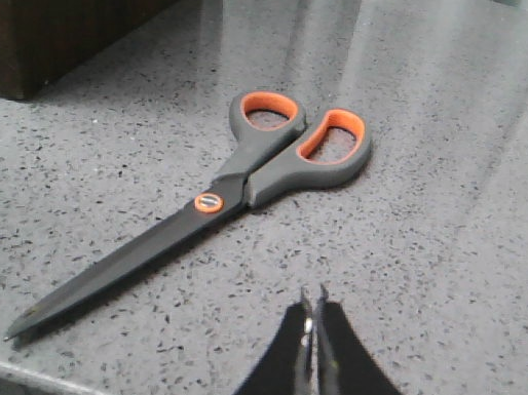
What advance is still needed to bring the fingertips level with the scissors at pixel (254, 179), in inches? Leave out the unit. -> 4.9
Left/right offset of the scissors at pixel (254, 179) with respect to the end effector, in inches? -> left: 1.2
